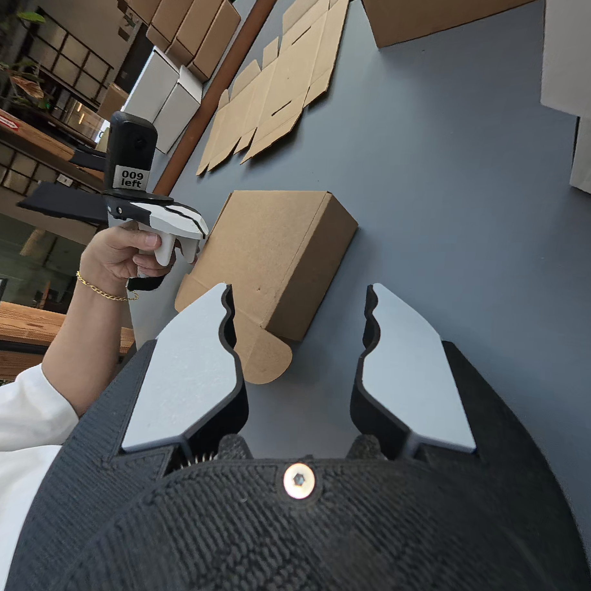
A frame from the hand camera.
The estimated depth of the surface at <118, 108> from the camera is 353.0 centimetres.
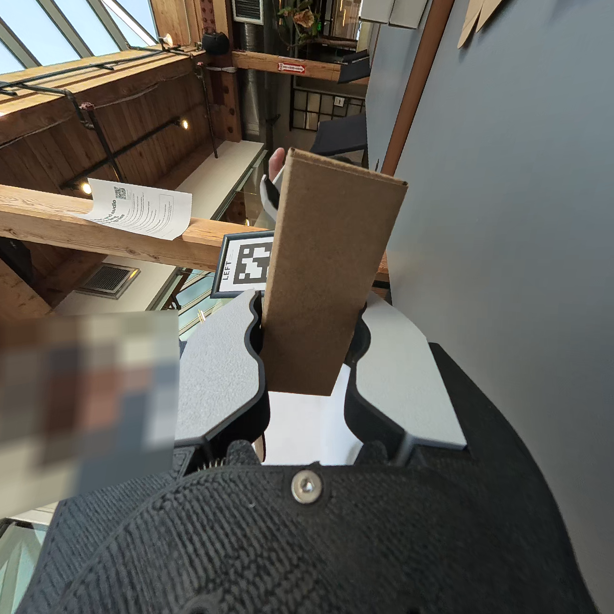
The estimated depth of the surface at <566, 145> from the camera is 15.6 centimetres.
